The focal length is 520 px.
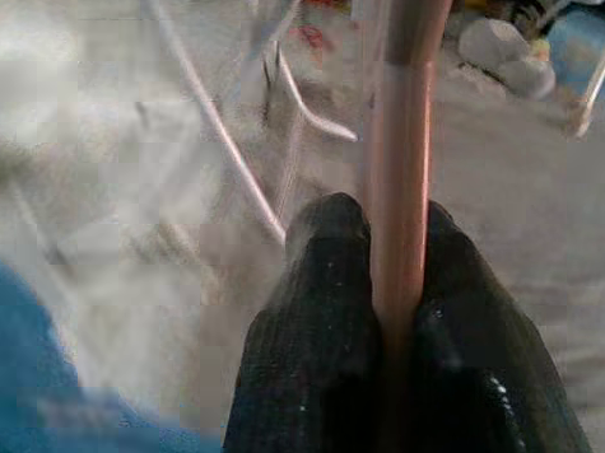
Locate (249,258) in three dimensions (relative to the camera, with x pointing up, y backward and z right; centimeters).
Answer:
(-6.4, -104.6, -10.7)

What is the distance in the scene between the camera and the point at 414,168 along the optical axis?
0.199 ft

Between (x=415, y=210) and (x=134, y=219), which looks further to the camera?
(x=134, y=219)

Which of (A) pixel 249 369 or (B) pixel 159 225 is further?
(B) pixel 159 225

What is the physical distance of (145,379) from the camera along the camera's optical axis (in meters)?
0.870

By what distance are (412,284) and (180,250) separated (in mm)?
1003

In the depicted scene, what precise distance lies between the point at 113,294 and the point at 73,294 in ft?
0.224

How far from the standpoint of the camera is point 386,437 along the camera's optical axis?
0.211 ft

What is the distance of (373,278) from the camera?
65mm

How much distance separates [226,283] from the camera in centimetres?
100.4

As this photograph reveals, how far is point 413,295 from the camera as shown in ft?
0.209

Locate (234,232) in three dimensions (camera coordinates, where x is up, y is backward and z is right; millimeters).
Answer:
(-11, -1085, -140)

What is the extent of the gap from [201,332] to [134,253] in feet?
0.698

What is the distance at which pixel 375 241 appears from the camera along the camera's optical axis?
6.4cm

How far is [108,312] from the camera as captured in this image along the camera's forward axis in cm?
92.8

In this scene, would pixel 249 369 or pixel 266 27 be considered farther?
pixel 266 27

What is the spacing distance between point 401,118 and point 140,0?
2.398 ft
